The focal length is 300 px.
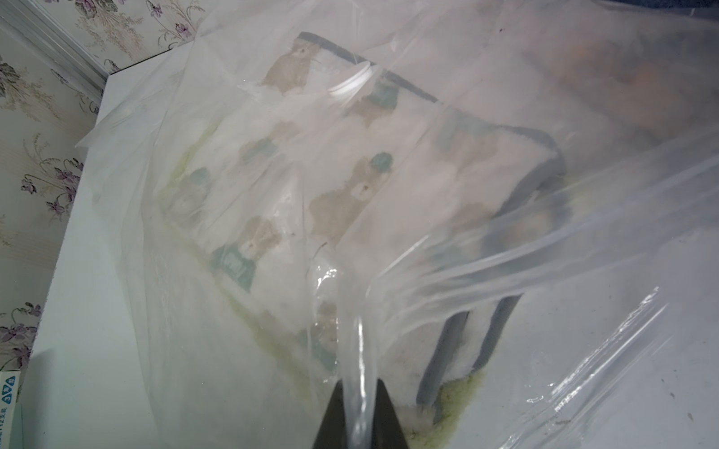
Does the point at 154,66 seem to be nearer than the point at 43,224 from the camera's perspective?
No

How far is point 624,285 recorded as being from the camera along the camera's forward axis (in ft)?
0.68

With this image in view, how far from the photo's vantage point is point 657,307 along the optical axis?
20.0 cm

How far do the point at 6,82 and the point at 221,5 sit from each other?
12.35 inches

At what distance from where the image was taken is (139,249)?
0.34m

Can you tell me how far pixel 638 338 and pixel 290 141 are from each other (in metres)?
0.30

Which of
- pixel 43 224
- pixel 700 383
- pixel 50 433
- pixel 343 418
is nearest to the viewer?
pixel 343 418

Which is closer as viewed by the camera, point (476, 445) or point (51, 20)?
point (476, 445)

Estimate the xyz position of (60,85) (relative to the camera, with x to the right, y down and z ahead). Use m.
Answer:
(-0.489, -0.214, 0.495)

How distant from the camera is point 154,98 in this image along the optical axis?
469mm

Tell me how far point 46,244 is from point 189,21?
1.268ft

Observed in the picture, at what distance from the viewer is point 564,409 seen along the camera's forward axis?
19.3 cm

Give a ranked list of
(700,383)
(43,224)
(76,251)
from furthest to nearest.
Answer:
1. (43,224)
2. (76,251)
3. (700,383)

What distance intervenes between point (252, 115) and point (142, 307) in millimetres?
218

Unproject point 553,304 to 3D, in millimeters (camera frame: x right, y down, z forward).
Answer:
(138, 54, 214)

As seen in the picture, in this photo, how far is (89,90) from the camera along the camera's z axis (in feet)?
1.77

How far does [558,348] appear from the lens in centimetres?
20.5

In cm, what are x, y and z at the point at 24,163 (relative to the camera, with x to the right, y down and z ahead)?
(-46.2, -7.9, 41.8)

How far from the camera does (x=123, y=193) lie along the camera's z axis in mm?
393

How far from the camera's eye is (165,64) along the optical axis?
50.0 cm

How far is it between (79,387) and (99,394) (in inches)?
1.14

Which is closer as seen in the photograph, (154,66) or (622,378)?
(622,378)

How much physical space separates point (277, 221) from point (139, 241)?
0.21m
